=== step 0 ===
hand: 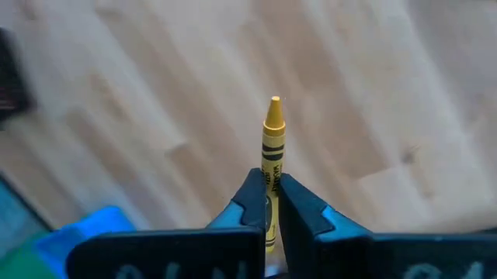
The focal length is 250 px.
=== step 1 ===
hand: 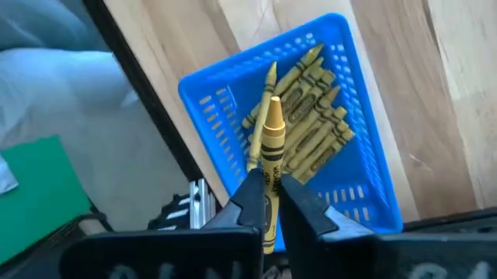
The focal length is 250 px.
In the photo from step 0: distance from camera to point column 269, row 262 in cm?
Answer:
Approximately 30.1 centimetres
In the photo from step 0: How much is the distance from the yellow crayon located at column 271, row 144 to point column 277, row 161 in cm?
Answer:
Approximately 0.9 centimetres
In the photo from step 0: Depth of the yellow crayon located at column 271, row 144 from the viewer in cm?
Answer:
Approximately 9.1 centimetres
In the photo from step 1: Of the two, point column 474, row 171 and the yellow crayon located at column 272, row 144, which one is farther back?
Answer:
Point column 474, row 171
